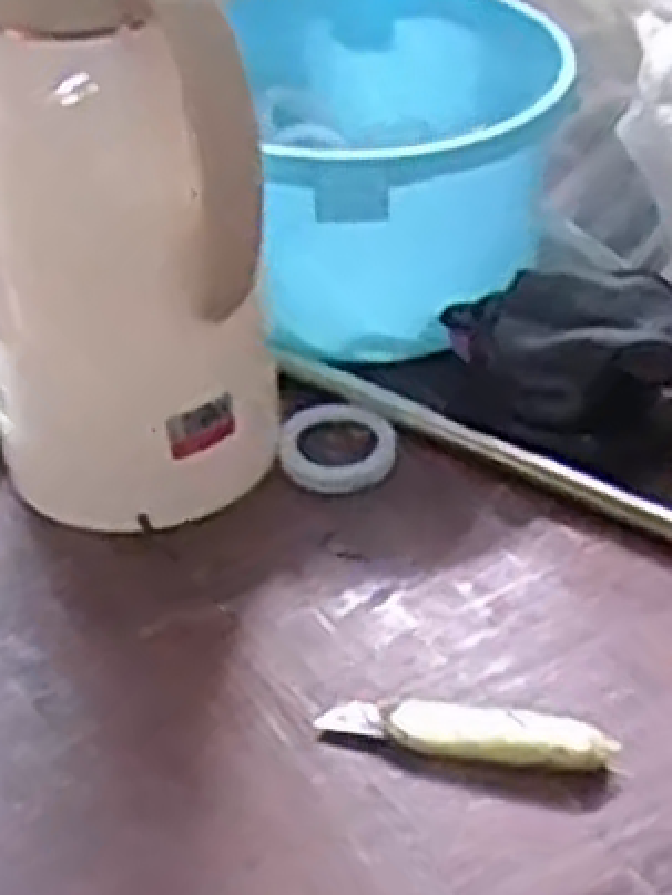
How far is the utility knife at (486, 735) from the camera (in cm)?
60.5
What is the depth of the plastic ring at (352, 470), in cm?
75.6
